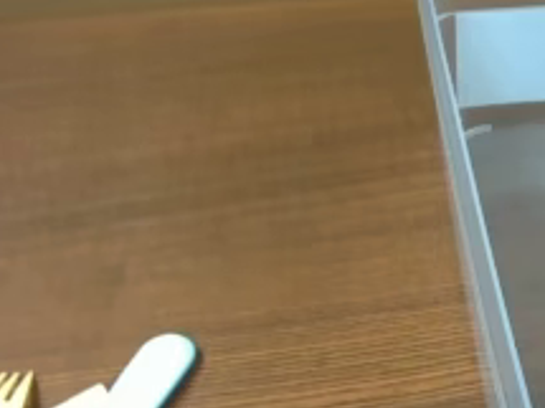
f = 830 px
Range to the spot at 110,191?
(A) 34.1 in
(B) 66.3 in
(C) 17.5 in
(C)

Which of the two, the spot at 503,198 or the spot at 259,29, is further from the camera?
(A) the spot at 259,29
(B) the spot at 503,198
(A)

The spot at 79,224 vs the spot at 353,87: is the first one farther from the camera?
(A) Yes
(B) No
(B)

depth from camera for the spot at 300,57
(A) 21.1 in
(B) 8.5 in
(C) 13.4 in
(A)

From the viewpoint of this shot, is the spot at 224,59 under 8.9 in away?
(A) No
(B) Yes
(A)

